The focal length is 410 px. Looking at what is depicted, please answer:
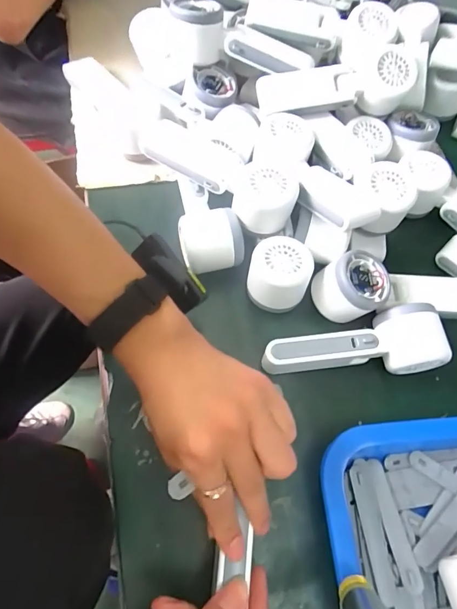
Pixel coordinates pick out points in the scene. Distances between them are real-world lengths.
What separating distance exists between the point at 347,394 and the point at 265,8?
44.3 centimetres

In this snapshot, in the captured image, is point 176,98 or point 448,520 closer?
point 448,520

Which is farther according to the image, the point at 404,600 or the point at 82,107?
the point at 82,107

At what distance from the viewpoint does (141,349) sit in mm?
292

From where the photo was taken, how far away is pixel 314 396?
38.7cm

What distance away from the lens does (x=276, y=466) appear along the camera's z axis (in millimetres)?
267

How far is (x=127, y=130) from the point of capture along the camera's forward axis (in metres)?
0.464

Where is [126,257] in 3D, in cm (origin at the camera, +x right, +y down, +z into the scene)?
(-7.6, -3.6, 30.7)

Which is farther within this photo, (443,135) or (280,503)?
(443,135)

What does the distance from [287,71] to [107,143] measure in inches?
8.68

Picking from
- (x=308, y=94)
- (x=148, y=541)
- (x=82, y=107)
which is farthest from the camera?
(x=82, y=107)

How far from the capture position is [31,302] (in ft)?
1.900

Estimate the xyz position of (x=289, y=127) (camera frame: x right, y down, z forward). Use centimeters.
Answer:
(6.4, -18.3, 41.6)

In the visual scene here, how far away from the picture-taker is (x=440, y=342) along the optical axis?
0.356 metres

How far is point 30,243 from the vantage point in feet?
0.947

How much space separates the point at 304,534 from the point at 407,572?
0.080 m

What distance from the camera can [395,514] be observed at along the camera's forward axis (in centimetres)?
34.2

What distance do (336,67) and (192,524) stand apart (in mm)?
458

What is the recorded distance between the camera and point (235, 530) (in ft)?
0.921

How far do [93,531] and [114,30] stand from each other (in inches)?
26.15

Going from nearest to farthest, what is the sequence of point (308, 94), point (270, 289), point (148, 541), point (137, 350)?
point (137, 350) < point (148, 541) < point (270, 289) < point (308, 94)

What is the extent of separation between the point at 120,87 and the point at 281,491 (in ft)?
1.566

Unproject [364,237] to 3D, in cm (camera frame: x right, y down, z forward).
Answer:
(14.3, -7.0, 42.5)
